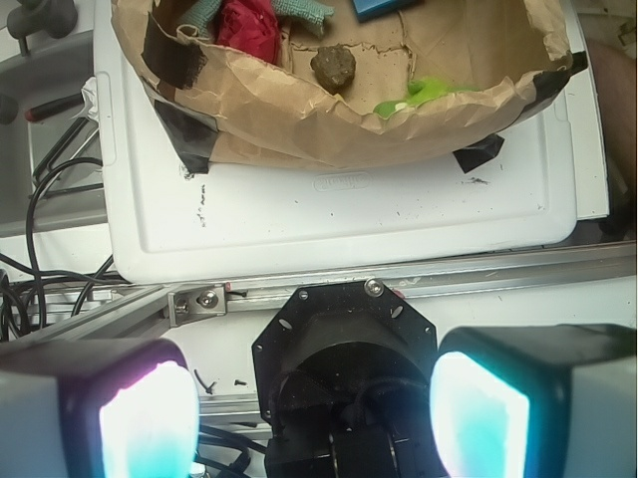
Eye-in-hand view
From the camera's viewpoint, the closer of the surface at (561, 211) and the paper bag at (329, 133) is the paper bag at (329, 133).
